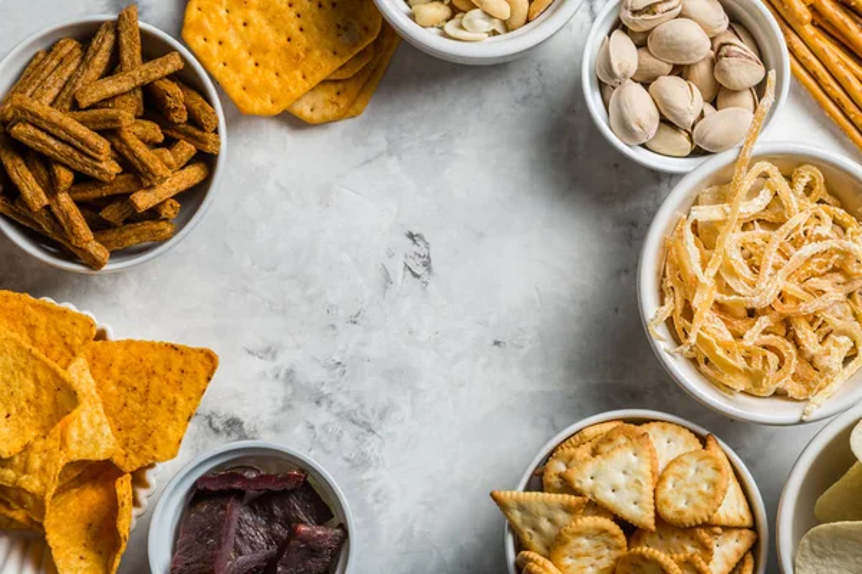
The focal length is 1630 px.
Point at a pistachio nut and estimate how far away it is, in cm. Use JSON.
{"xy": [632, 114], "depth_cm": 61.5}
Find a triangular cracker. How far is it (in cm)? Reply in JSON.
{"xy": [538, 515], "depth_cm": 59.6}
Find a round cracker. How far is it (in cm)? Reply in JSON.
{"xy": [691, 488], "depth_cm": 59.1}
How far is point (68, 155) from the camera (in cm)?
60.4
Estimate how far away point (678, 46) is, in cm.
61.7
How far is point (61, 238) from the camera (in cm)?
61.3
